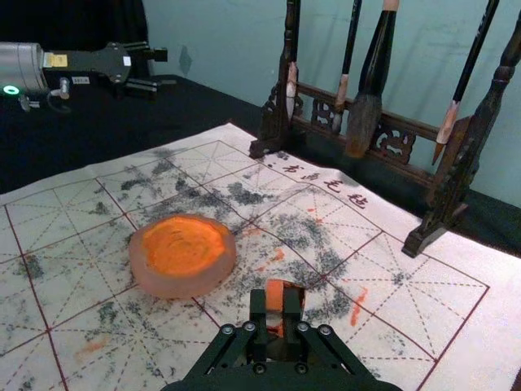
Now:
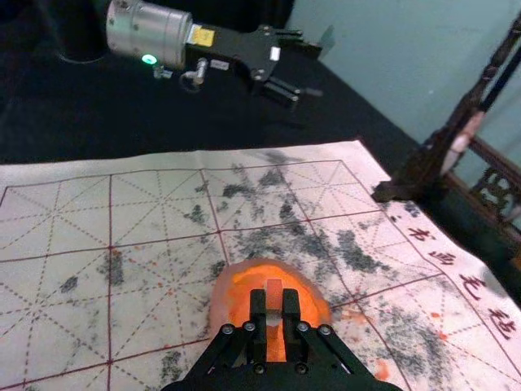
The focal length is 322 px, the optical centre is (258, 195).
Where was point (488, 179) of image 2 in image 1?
[317, 108]
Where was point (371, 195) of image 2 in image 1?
[249, 156]
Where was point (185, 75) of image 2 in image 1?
[50, 94]
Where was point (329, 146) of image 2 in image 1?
[206, 133]
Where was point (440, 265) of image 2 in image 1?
[309, 181]
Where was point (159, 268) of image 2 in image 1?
[76, 254]
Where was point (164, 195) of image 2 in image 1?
[65, 204]
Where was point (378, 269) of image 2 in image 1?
[265, 198]
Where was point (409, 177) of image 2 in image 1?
[272, 132]
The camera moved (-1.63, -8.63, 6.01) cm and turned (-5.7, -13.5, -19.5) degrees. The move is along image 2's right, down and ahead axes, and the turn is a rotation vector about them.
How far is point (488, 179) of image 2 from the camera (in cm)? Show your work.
Same point in image 1: (317, 108)
Lens distortion: small
With the camera's turn undone = (317, 108) rotated by (5.7, 13.5, 19.5) degrees = (438, 106)
Disparity in y = 106 − 179 = -73 px
Pixels from centre = 106 − 195 = -89 px
Depth = (focal length × move down − pixels from centre × move ahead) ÷ disparity = (322 × (-8.63) − (-89) × 6.01) ÷ (-73) = (-2778.86 − (-534.89)) ÷ (-73) = -2243.97 ÷ (-73) = 30.7 cm
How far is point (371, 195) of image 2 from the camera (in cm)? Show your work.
Same point in image 1: (249, 156)
Lens distortion: small
With the camera's turn undone = (249, 156) rotated by (5.7, 13.5, 19.5) degrees = (345, 134)
Disparity in y = 134 − 195 = -61 px
Pixels from centre = 134 − 195 = -61 px
Depth = (focal length × move down − pixels from centre × move ahead) ÷ disparity = (322 × (-8.63) − (-61) × 6.01) ÷ (-61) = (-2778.86 − (-366.61)) ÷ (-61) = -2412.25 ÷ (-61) = 39.5 cm
